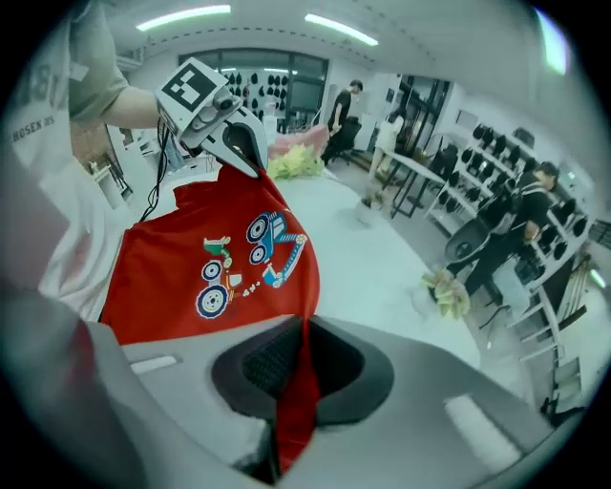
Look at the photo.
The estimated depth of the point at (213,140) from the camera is 15.6 cm.
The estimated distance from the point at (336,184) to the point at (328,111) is 399.8 cm.
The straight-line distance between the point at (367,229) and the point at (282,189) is 24.5 cm.
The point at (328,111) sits 283.6 cm from the camera.
